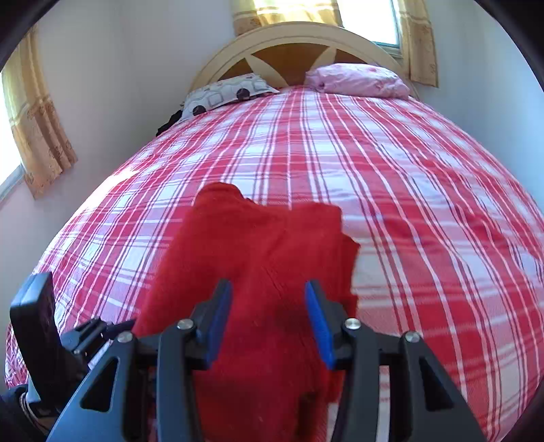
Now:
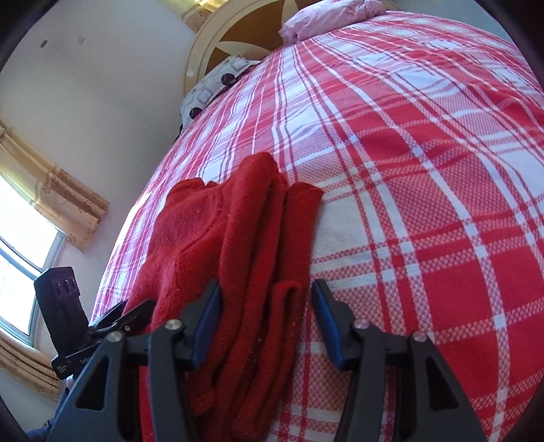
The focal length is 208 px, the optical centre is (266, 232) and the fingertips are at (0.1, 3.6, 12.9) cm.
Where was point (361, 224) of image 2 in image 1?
[382, 273]
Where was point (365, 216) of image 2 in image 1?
[385, 269]
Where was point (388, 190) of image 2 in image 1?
[398, 258]
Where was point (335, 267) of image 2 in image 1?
[366, 293]
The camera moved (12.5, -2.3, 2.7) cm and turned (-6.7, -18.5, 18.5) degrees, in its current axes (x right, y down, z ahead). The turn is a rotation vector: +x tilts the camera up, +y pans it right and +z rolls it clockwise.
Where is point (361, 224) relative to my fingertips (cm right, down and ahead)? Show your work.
Match in image 1: (382, 273)
Lens distortion: too large to triangulate
Depth ≈ 11.5 cm
Right of the camera ≈ 5.7 cm
Down from the camera ≈ -0.5 cm
From the fingertips = (right, down, depth) − fingertips = (5.7, -0.5, 11.5) − (0.1, 3.6, 12.9) = (5.6, -4.1, -1.4) cm
Between the fingers? no
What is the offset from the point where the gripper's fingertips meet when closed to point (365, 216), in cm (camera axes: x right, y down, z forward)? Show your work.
Match in image 1: (385, 269)
Lens distortion: too large to triangulate
Depth ≈ 11.6 cm
Right of the camera ≈ 6.1 cm
Down from the camera ≈ -1.0 cm
From the fingertips = (right, down, depth) − fingertips = (6.1, -1.0, 11.6) − (0.1, 3.6, 12.9) = (6.0, -4.6, -1.3) cm
Between the fingers? no
